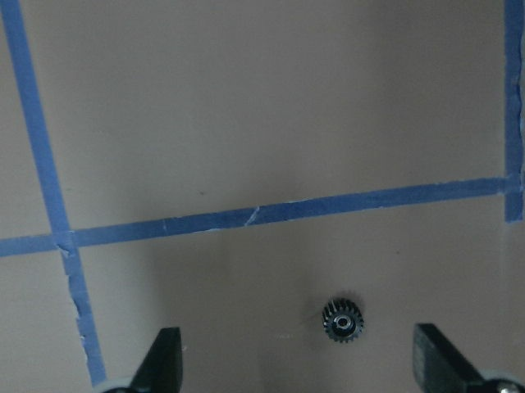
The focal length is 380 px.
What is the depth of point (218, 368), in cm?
22.1
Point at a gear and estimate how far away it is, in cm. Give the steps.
Location: (343, 322)
Edges: (339, 298), (346, 342)
Apparent size = sqrt((346 - 339)^2 + (342 - 298)^2) = 45 px
Real size ≈ 2.4 cm
Distance = focal length * real size / apparent size = 380 * 2.4 / 45 = 20.3 cm
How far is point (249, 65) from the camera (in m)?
0.190
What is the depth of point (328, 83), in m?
0.191
